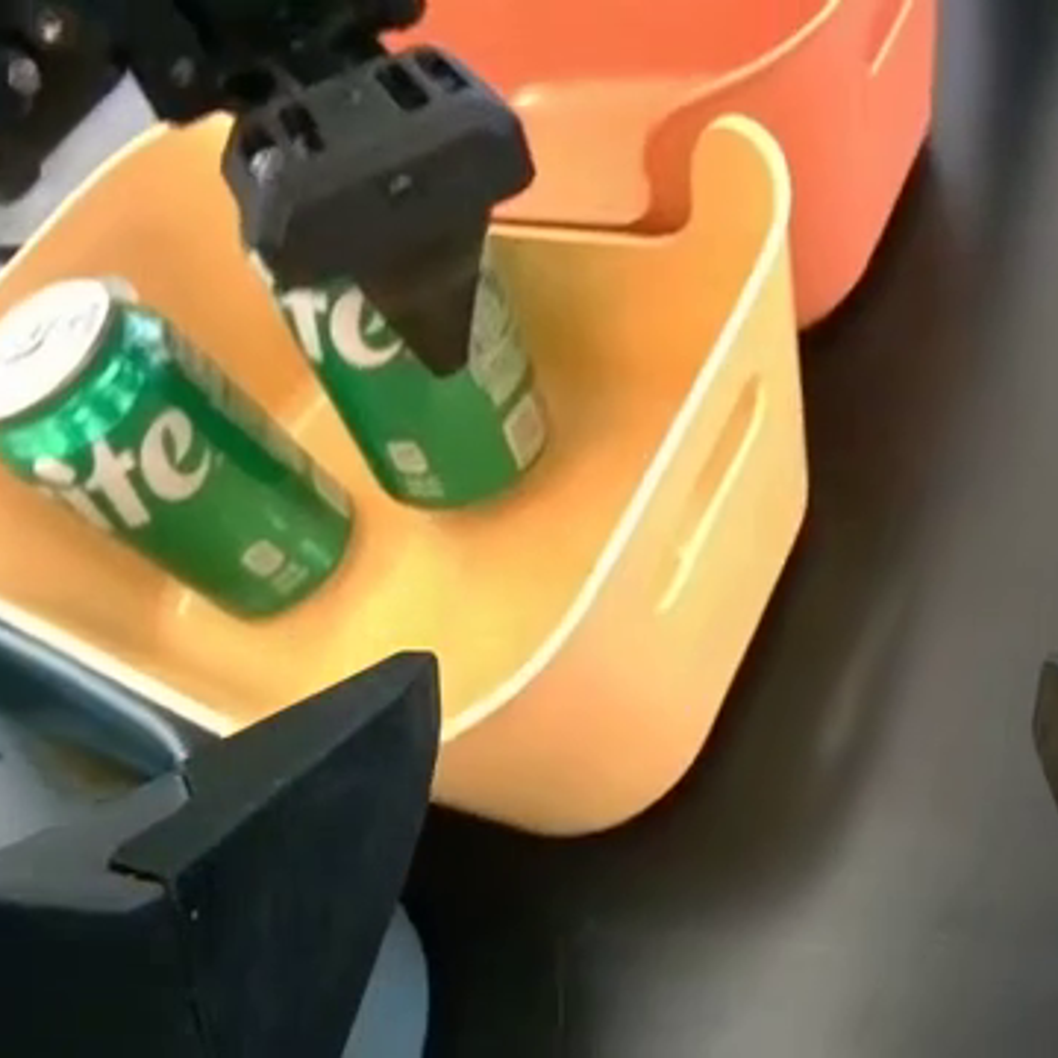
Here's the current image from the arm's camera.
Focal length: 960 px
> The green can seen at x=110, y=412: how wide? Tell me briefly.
Something like 0.060 m.
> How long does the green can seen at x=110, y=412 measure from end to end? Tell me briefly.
Roughly 0.130 m.
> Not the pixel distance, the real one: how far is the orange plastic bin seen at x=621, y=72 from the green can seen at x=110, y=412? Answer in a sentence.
They're about 0.302 m apart.
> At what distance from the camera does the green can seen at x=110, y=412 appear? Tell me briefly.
Roughly 0.280 m from the viewpoint.
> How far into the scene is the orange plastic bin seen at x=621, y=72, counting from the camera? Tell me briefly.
Roughly 0.463 m.
